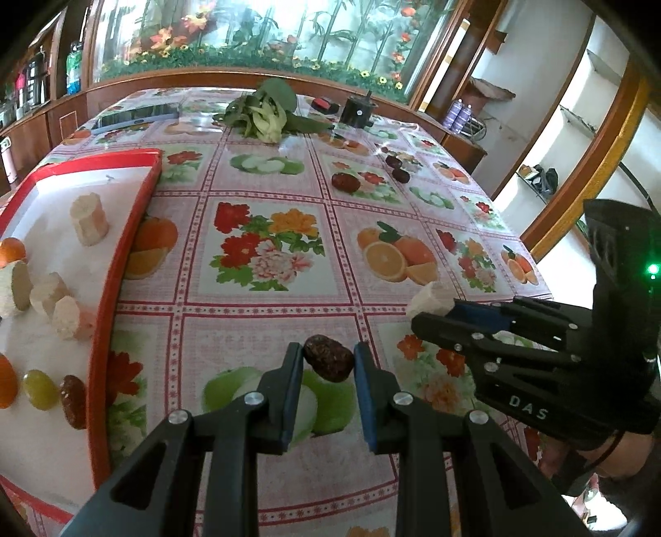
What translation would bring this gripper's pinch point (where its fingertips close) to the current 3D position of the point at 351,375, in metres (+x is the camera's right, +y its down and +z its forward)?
(0.015, 0.021, 0.016)

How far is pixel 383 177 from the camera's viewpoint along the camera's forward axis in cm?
32.9

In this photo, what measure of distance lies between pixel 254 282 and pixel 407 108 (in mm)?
1468

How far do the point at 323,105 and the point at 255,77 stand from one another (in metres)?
0.74

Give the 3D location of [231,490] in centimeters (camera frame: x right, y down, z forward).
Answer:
(-2.2, 4.7, 4.1)

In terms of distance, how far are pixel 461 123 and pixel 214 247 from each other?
158.2 centimetres

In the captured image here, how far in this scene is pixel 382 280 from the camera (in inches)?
8.05

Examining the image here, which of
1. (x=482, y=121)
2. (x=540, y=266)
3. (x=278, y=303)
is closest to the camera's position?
(x=278, y=303)

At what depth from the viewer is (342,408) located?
133mm

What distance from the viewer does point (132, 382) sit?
10.1 centimetres

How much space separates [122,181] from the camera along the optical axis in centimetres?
17.8

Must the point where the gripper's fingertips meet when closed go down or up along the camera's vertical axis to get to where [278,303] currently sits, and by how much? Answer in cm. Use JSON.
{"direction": "up", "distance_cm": 2.2}

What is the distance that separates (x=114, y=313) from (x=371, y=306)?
18.0 cm

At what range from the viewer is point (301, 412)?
12.6 cm

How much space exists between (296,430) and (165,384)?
7.5cm

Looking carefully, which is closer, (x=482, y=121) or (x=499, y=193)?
(x=499, y=193)

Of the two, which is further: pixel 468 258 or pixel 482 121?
pixel 482 121

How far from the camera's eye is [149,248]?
154 mm

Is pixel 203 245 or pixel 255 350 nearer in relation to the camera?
pixel 255 350

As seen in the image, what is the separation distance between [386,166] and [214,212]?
279 millimetres

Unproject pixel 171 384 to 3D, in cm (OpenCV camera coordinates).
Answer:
(-8.4, 5.4, 11.0)

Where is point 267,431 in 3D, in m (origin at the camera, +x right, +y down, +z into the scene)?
(-0.018, 0.044, 0.066)

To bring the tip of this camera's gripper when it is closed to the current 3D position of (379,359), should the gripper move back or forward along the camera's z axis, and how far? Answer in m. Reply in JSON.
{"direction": "forward", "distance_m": 0.029}

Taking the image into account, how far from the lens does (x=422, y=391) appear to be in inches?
6.04

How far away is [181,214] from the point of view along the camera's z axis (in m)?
0.18

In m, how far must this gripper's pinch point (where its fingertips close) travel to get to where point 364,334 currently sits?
0.04

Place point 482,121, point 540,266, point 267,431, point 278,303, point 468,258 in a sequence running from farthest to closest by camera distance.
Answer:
point 482,121
point 540,266
point 468,258
point 278,303
point 267,431
